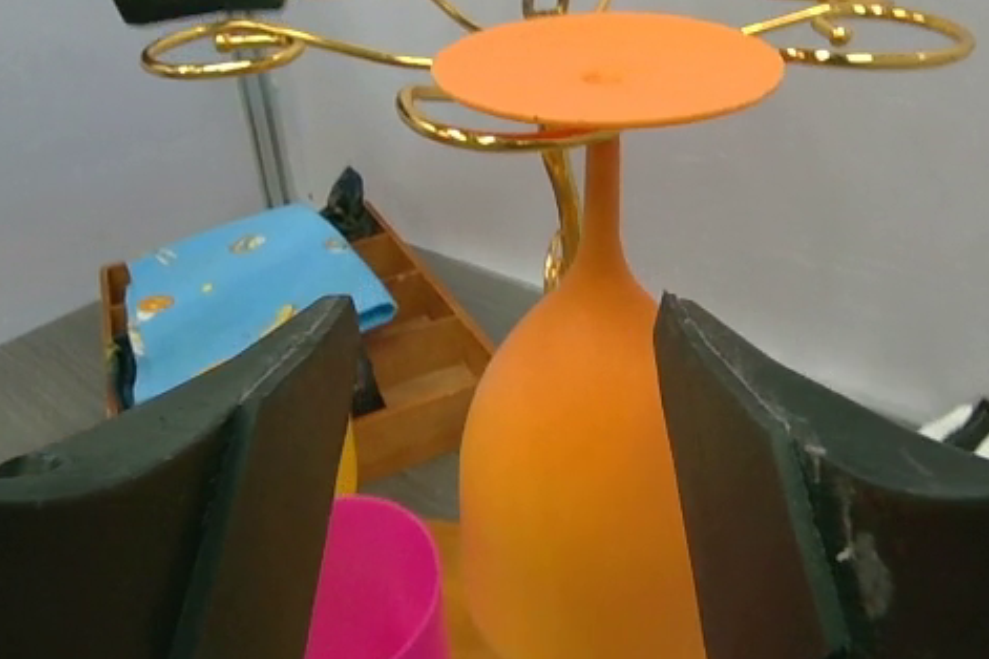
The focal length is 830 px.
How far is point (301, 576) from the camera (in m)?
0.115
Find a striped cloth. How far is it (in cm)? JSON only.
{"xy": [985, 429], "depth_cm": 53.6}
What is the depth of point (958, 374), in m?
0.565
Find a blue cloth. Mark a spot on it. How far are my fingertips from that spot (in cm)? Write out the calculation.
Where the fingertips would meet: pixel (504, 316), depth ≈ 14.9 cm
Blue cloth: pixel (217, 290), depth ≈ 65.3 cm
Forward = object depth − fingertip depth = 65.3 − 14.9 = 50.4 cm
Right of the fingertips ≈ -23.5 cm
Down from the fingertips ≈ 4.1 cm
Straight-line distance = √(forward² + right² + down²) = √(50.4² + (-23.5)² + 4.1²) = 55.8 cm
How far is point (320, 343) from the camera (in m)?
0.125
